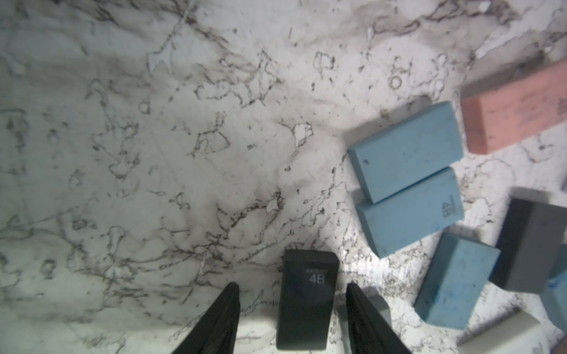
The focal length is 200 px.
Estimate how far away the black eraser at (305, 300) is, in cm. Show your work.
Physical size ≈ 2.4 cm
Edge pixels: (280, 298), (333, 303)
Size in the image = √((333 - 280)² + (303 - 298)²) = 53 px
Distance = focal length · physical size / size in the image = 200 · 2.4 / 53 = 9.1 cm
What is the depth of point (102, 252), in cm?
8.4
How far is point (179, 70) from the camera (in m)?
0.07
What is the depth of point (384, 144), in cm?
7.9
